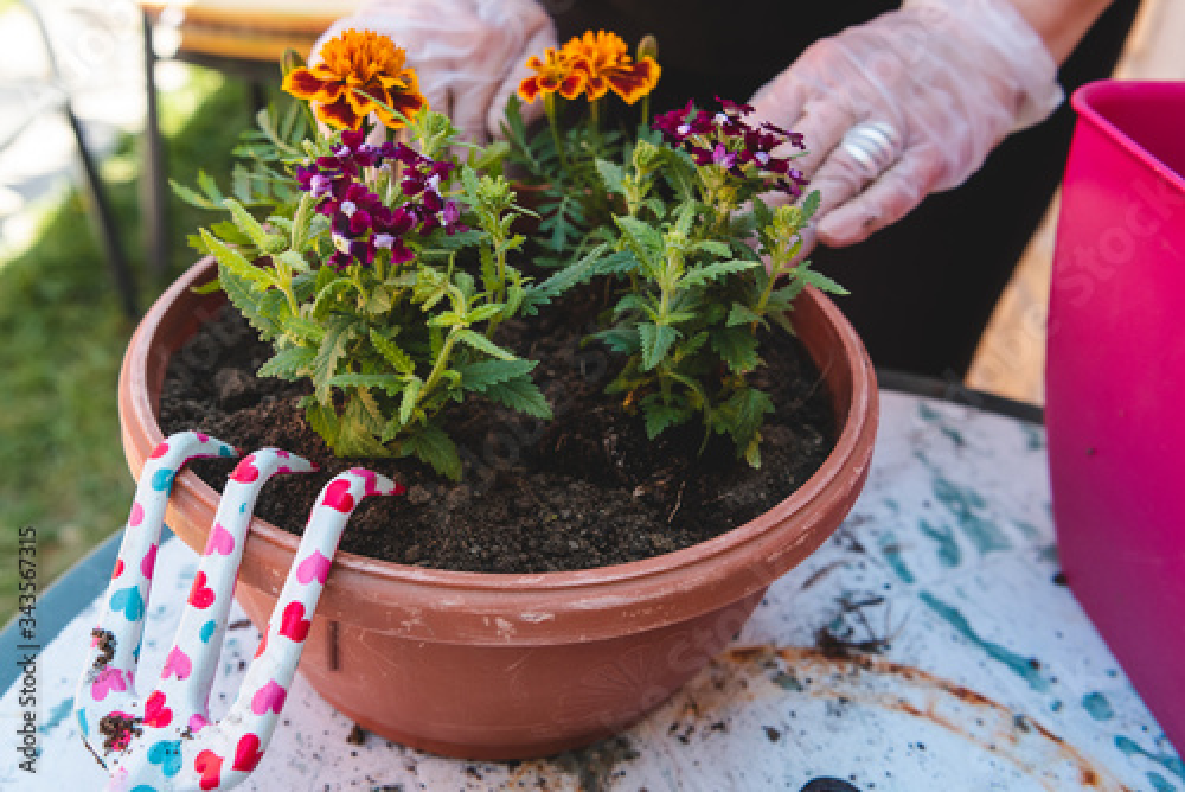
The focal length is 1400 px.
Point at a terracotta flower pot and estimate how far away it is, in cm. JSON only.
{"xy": [517, 624], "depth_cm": 51.5}
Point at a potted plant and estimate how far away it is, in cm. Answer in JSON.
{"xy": [434, 345], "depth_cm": 54.8}
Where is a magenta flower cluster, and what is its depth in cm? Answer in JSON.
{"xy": [368, 205], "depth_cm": 51.4}
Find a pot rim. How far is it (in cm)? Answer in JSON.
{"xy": [581, 586], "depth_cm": 52.0}
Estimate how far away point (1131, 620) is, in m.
0.666
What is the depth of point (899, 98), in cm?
79.2
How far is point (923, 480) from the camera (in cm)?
79.1
